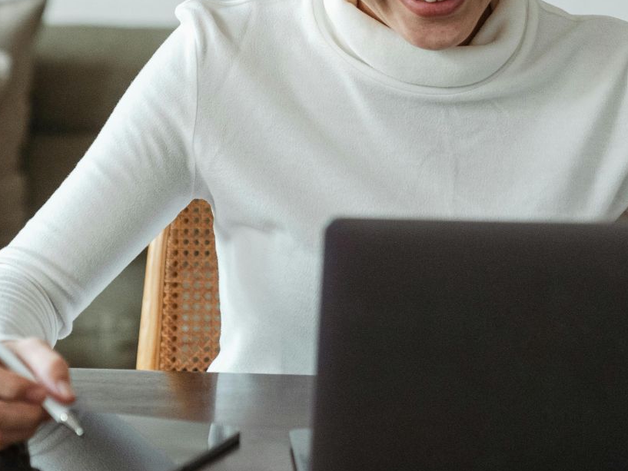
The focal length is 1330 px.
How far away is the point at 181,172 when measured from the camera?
1220 millimetres

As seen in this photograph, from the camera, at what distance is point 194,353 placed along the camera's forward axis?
1.29m

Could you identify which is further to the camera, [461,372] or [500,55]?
[500,55]

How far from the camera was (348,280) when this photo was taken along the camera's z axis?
65 cm

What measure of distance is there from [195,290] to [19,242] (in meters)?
0.23

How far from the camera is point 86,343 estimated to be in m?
2.24

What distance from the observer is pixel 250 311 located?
48.4 inches

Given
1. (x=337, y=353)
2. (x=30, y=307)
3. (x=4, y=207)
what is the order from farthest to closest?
(x=4, y=207) → (x=30, y=307) → (x=337, y=353)

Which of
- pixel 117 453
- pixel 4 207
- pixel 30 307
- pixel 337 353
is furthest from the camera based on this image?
pixel 4 207

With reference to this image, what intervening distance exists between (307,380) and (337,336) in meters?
0.37

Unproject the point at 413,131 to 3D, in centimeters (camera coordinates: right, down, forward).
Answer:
(9, -9, 121)

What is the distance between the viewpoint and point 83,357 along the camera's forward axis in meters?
2.23

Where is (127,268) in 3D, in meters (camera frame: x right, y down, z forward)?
(-0.34, 0.06, 2.42)

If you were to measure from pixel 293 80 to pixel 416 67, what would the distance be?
0.11 metres

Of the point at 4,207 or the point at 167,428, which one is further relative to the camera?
the point at 4,207

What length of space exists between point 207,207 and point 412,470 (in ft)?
2.03

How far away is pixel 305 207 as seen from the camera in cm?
119

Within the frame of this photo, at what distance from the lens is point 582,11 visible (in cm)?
293

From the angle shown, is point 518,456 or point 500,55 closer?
point 518,456

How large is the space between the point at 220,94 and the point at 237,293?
185 millimetres

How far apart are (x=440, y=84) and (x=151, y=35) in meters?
1.61

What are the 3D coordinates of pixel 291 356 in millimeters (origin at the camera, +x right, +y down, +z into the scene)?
(-21, 110, 1218)

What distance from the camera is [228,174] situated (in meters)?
1.21
